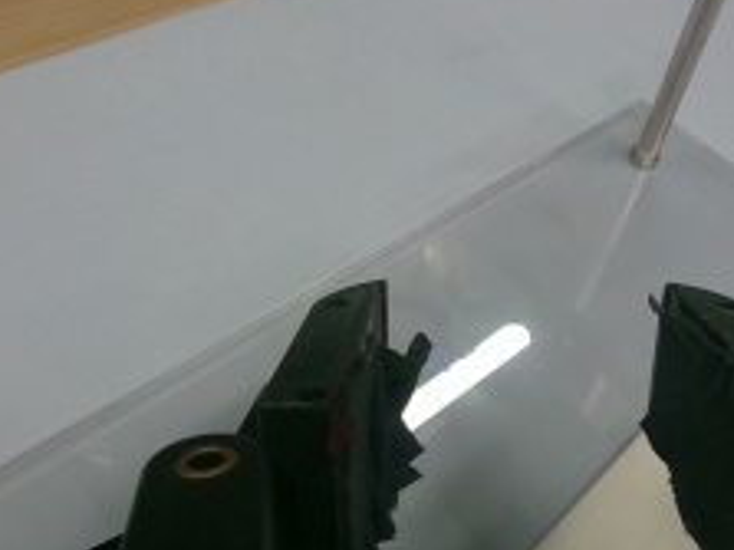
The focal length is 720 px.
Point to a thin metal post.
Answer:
(689, 47)

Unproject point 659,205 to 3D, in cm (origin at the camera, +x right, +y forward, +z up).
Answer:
(7.8, 18.4, 1.9)

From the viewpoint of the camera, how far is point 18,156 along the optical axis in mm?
189

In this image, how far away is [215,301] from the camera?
161 millimetres

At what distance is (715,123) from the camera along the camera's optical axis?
207mm

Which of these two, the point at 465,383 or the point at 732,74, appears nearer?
the point at 465,383

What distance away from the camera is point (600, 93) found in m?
0.215

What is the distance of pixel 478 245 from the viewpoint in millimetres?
173

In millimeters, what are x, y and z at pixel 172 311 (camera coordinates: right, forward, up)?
(-41, 160, -8)

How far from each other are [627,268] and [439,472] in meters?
0.072

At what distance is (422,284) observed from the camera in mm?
166

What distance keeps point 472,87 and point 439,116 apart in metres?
0.018

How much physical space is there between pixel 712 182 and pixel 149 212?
148 mm

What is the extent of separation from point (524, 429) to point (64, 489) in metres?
0.087

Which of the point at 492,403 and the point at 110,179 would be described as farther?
the point at 110,179

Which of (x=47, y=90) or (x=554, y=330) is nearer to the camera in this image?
(x=554, y=330)

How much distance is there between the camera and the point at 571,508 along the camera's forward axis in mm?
131

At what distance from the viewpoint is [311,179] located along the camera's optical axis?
187mm
